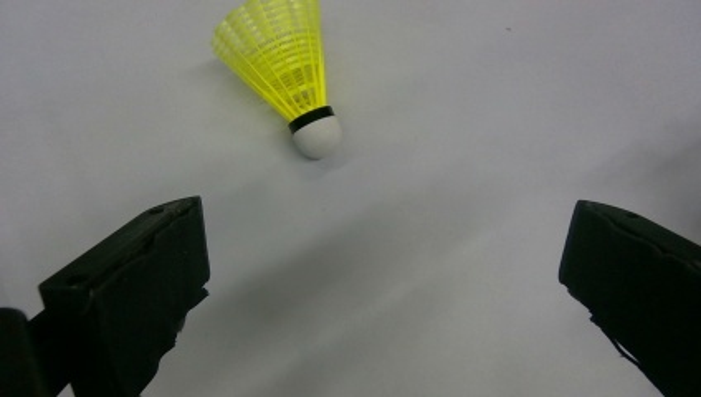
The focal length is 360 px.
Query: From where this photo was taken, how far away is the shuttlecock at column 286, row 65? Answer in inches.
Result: 7.1
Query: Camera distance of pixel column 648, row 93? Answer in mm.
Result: 256
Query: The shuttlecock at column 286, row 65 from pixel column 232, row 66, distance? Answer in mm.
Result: 33
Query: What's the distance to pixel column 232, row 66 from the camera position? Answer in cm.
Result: 19.2
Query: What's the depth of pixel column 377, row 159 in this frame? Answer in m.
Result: 0.215
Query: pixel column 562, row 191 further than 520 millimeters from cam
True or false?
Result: false
